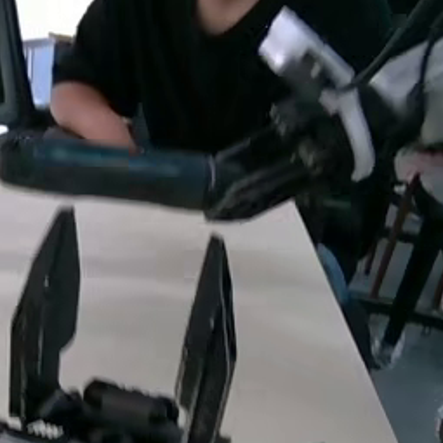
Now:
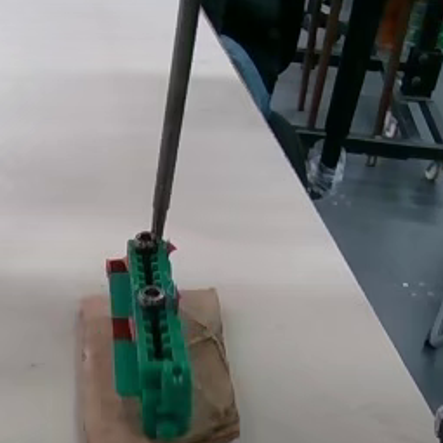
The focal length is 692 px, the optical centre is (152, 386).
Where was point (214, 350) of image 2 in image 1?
out of view
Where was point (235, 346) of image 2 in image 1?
out of view
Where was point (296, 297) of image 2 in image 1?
out of view
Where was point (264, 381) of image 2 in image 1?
out of view
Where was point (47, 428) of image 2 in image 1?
out of view
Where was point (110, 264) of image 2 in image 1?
out of view
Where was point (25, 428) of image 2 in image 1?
out of view
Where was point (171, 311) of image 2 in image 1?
out of view
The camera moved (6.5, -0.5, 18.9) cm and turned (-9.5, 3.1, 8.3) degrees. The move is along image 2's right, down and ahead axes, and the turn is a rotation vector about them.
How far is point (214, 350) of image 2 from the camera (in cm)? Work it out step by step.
Match in image 1: out of view, so can't triangulate
Depth: about 14.2 cm
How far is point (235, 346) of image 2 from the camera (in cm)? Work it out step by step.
Match in image 1: out of view, so can't triangulate
Depth: about 14.8 cm
